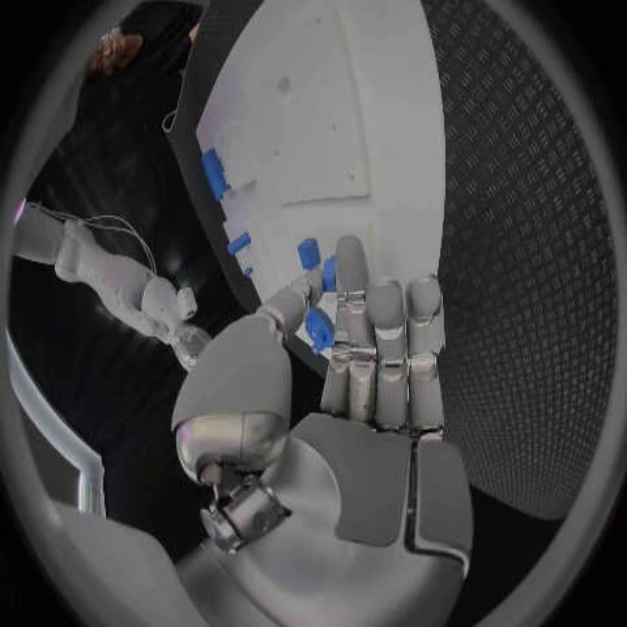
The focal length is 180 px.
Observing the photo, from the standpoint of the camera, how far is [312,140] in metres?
0.109

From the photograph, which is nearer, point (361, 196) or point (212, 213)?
point (361, 196)

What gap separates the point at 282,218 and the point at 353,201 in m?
0.100

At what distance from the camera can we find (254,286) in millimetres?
447

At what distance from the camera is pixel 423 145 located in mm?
74

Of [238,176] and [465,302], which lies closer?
[465,302]

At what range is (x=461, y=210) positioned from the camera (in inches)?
3.11

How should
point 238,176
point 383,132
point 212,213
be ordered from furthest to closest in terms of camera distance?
point 212,213 → point 238,176 → point 383,132

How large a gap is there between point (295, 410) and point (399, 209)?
754 mm

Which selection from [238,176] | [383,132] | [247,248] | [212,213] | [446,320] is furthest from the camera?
[212,213]

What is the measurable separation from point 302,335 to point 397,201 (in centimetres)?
28.2

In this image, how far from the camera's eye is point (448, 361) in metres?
0.137

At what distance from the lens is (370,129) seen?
0.289ft

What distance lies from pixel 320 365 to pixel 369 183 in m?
0.326

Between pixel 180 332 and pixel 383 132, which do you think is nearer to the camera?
pixel 383 132

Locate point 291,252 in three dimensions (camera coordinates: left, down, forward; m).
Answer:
(0.031, -0.063, 0.218)

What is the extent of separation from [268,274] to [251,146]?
0.177 m

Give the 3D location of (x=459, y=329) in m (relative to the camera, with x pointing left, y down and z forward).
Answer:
(-0.118, 0.010, 0.116)

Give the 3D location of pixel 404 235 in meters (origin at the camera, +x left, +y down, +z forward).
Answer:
(-0.064, -0.046, 0.114)

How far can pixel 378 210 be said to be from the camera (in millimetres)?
117

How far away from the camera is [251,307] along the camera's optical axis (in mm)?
600

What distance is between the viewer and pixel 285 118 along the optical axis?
0.111 meters

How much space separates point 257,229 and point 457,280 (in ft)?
0.827
